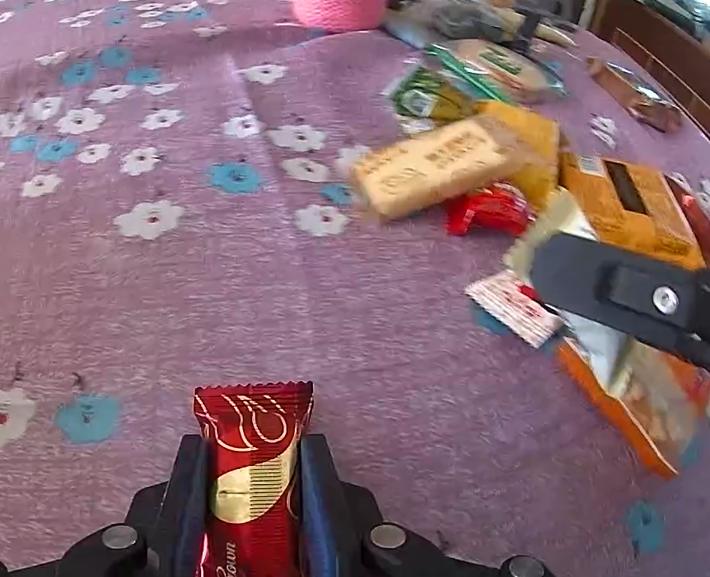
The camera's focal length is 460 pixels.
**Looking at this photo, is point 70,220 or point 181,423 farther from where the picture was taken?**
point 70,220

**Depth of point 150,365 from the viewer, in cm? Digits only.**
13

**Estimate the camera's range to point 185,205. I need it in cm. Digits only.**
18

